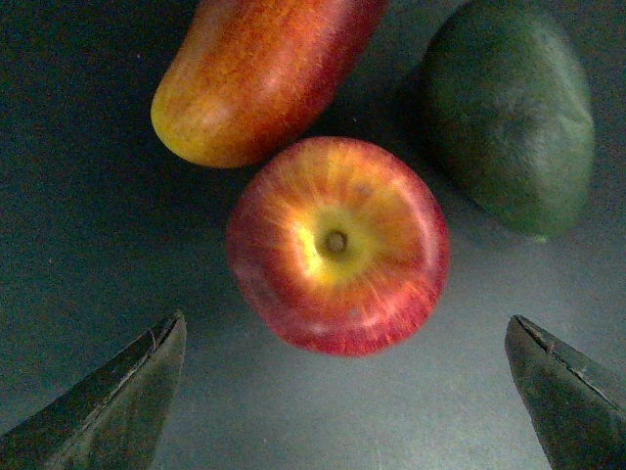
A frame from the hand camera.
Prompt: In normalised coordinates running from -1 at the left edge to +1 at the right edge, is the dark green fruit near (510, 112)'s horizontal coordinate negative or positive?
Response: positive

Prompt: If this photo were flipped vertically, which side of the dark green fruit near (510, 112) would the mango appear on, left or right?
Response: left

